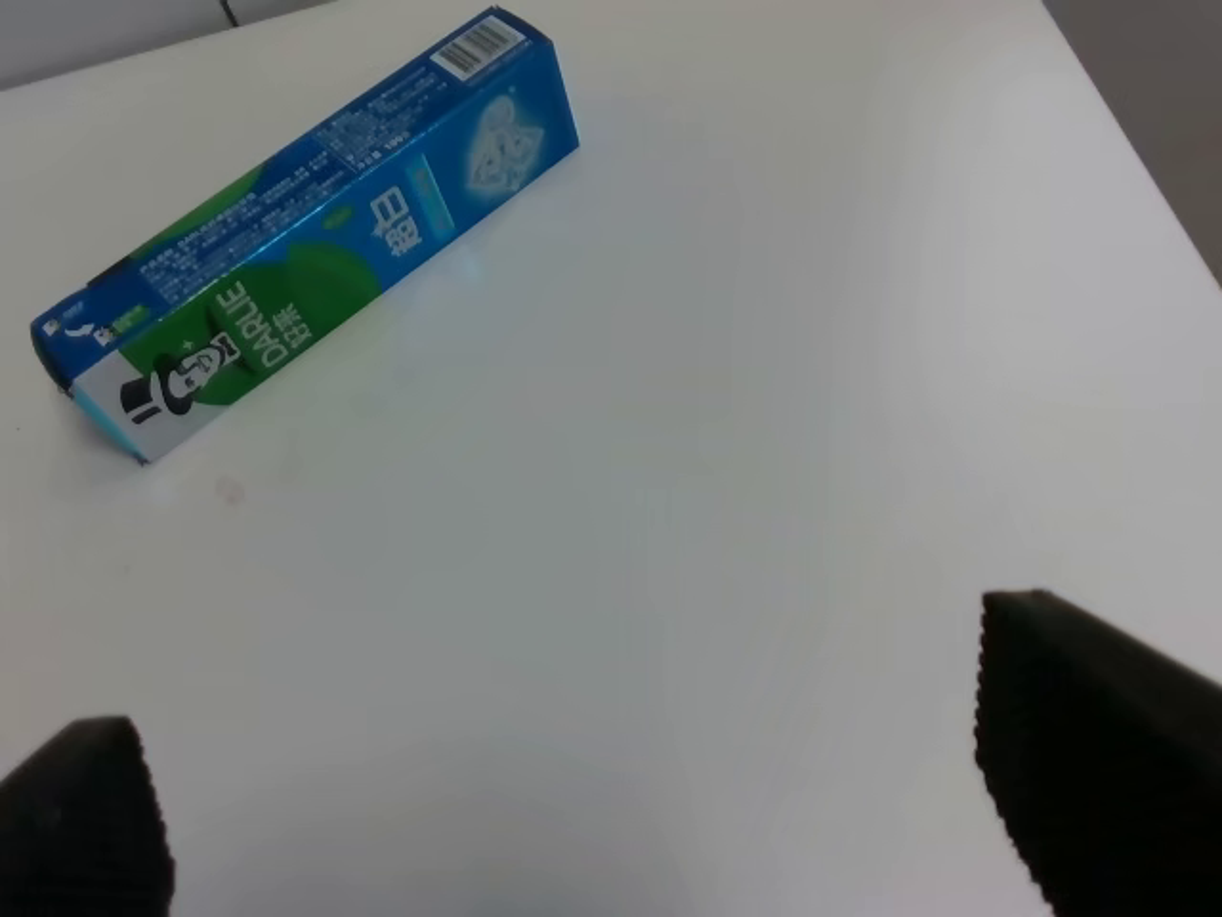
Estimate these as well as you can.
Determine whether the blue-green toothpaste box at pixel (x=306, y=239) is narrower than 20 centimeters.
yes

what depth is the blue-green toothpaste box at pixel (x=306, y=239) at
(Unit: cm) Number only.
46.9

